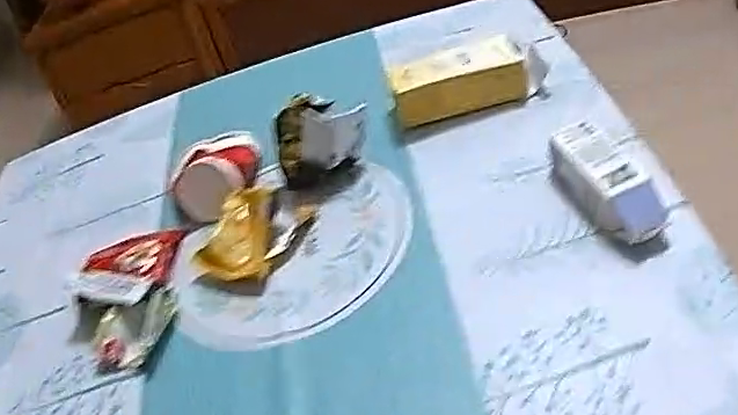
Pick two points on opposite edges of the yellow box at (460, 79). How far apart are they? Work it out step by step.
Actual span ≈ 13.0 cm
Opposite edges: (393, 96), (527, 63)
Apparent span = √((527 - 393)² + (96 - 63)²) = 138 px
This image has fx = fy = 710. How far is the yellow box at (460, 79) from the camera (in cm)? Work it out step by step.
Distance = focal length × actual span / apparent span = 710 × 13.0 / 138 = 66.9 cm
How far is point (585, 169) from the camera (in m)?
0.548
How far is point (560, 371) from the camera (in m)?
0.472
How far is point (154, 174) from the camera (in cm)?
70.6
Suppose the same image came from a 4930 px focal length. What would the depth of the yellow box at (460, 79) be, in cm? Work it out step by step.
Distance = focal length × actual span / apparent span = 4930 × 13.0 / 138 = 464.4 cm
